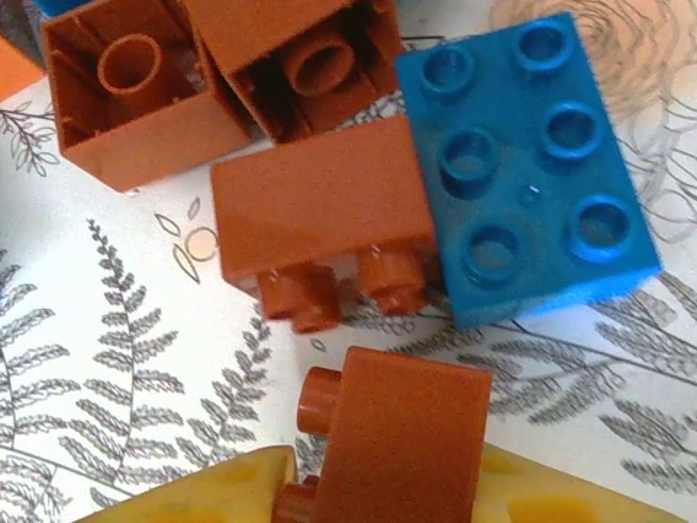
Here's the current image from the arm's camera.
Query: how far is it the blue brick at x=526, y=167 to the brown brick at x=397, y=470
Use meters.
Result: about 0.050 m
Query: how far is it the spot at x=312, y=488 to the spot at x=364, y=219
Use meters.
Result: about 0.038 m
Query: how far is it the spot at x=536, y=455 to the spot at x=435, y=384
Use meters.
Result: about 0.036 m
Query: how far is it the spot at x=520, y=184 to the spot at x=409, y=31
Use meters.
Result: about 0.054 m
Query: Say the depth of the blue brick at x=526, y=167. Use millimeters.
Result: about 89 mm
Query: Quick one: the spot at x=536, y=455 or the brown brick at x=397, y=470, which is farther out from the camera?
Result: the spot at x=536, y=455
